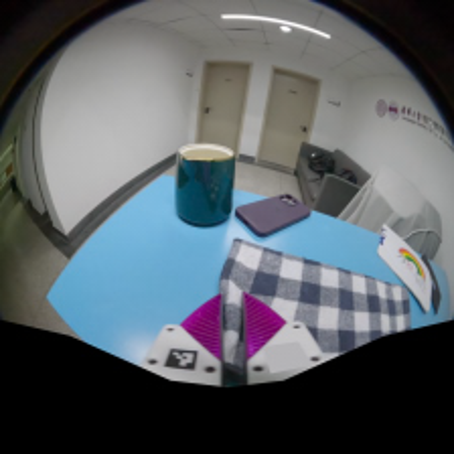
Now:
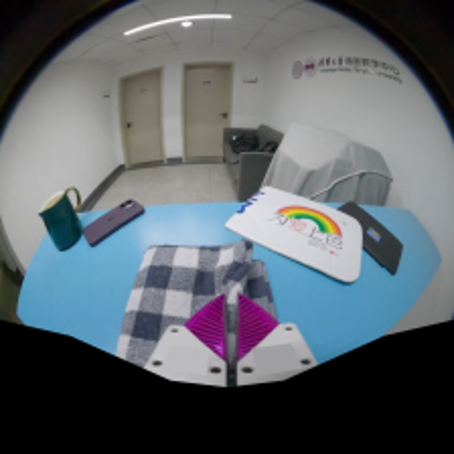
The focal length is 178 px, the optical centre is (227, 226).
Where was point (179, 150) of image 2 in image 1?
[253, 150]
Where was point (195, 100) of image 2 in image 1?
[279, 105]
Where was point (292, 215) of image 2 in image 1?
[406, 257]
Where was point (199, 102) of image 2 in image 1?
[283, 109]
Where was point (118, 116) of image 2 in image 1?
[198, 98]
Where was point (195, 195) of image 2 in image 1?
hidden
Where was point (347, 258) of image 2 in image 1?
[427, 296]
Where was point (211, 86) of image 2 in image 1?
[297, 96]
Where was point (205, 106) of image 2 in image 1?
[288, 114]
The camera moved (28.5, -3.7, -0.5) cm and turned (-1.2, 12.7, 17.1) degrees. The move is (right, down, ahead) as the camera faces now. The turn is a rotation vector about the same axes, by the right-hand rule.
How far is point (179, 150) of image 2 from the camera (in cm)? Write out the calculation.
Same point in image 1: (253, 150)
Lens distortion: too large to triangulate
Estimated depth ≈ 320.9 cm
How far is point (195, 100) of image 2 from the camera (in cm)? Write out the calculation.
Same point in image 1: (279, 105)
Lens distortion: too large to triangulate
Estimated depth ≈ 271.5 cm
